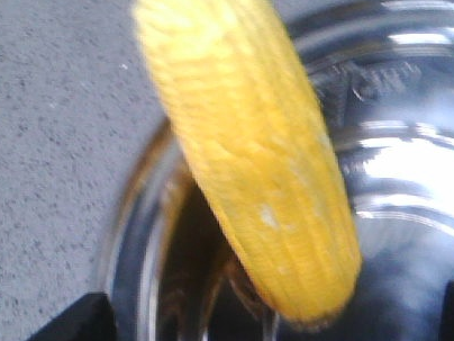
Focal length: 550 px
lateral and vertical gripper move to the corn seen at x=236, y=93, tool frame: 1.0 cm left / 4.0 cm up.
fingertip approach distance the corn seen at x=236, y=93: 4.5 cm.
